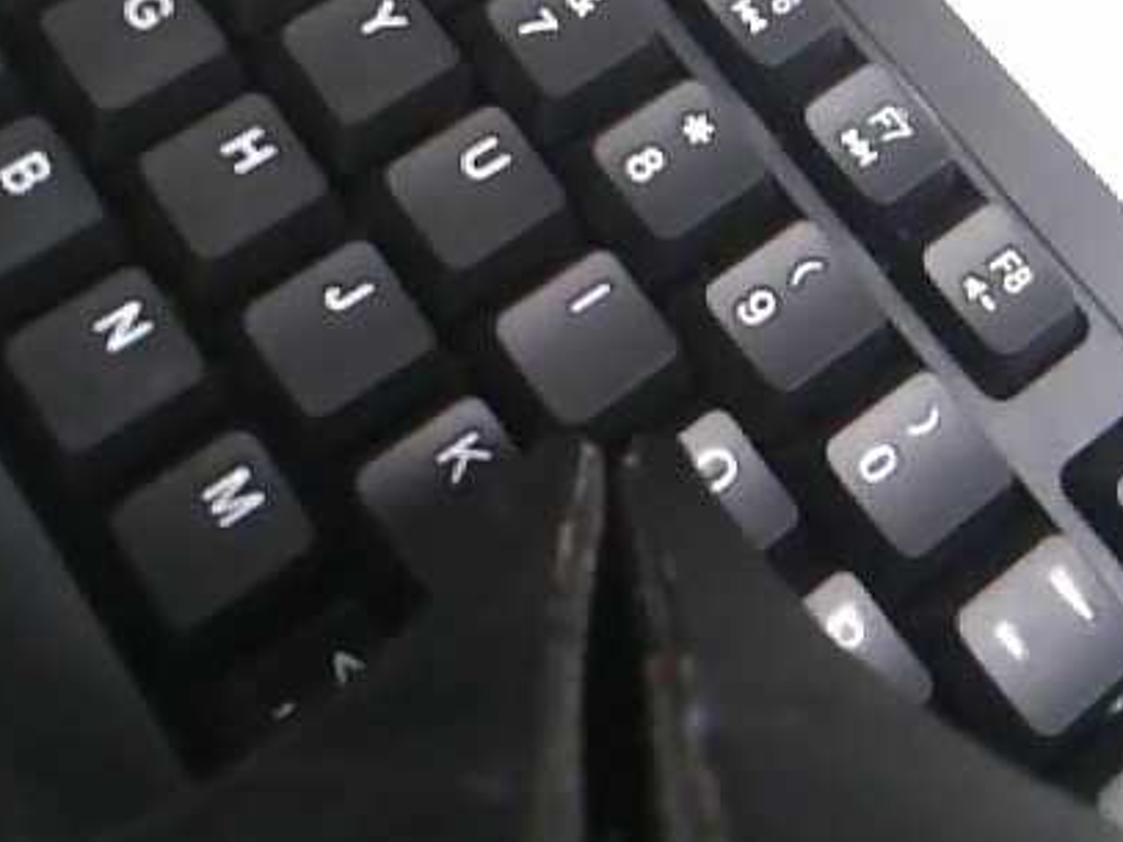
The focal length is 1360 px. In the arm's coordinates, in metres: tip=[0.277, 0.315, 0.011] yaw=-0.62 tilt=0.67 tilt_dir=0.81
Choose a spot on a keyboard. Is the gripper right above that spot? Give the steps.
Keyboard: at (302, 64)
Where the gripper would land: (594, 611)
Gap right in the picture ≈ -0.031 m
Gap up in the picture ≈ 0.054 m
Picture right, in the arm's axes = (cos(yaw), sin(yaw)) = (cos(-0.62), sin(-0.62)) = (0.814, -0.581)
Picture up, in the arm's axes = (-sin(yaw), cos(yaw)) = (0.581, 0.814)
Move = gap right × picture right + gap up × picture up = -0.031 × (0.814, -0.581) + 0.054 × (0.581, 0.814) = (0.006, 0.062) m
Goal = tip + move = (0.277, 0.315) + (0.006, 0.062) = (0.283, 0.377) m
Distance to move = √(0.006² + 0.062²) = 0.062 m
Lined up (within 0.02 m)? 0.062 ≥ 0.02, so no
